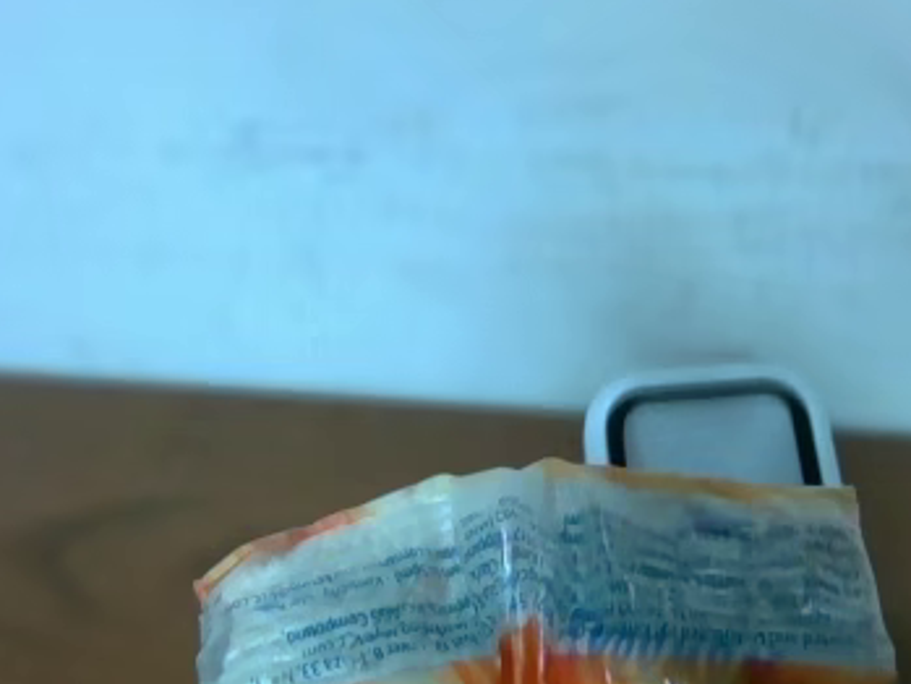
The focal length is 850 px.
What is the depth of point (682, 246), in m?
0.33
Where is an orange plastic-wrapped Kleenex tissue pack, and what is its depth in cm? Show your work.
Location: (552, 669)
Edge pixels: (200, 668), (894, 673)
Span in the image = sqrt((894 - 200)^2 + (673 - 668)^2) = 694 px
Physical span ≈ 5.9 cm
Depth = focal length * physical span / span in the image = 850 * 5.9 / 694 = 7.2 cm
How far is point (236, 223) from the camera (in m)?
0.35
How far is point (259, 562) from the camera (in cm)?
7.7
